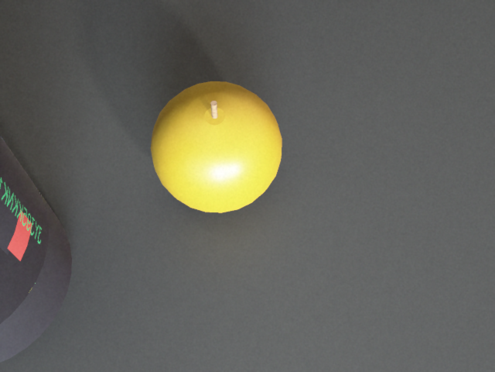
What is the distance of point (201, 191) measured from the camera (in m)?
0.270

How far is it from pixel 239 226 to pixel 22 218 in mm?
110

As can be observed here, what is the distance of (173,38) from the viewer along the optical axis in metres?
0.351

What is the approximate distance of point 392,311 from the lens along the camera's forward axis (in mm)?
289

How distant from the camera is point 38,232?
24.6 centimetres

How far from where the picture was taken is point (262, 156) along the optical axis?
27.1 centimetres

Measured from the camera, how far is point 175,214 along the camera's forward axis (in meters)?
0.308

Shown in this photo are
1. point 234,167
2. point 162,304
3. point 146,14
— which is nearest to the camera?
point 234,167

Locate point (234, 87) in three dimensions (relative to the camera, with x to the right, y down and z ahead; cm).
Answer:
(-0.6, -4.4, 28.0)

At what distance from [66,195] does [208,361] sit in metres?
0.106

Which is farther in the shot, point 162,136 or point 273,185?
point 273,185

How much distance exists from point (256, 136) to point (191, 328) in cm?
9.1

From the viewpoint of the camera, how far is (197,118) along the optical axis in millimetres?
267

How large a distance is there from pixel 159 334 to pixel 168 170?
0.243 ft

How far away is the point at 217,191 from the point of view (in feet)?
0.886

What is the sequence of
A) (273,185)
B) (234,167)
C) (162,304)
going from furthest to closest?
(273,185), (162,304), (234,167)

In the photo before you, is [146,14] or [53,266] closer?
[53,266]

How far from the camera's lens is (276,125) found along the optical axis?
0.931 feet

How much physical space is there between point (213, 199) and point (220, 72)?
9.6 cm

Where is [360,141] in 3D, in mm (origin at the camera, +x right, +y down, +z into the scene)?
(58, -23, 326)

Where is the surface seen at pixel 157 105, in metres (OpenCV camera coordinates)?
(-0.047, -0.042, 0.333)

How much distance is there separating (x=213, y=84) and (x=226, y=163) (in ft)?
0.127

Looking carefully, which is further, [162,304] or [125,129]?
[125,129]
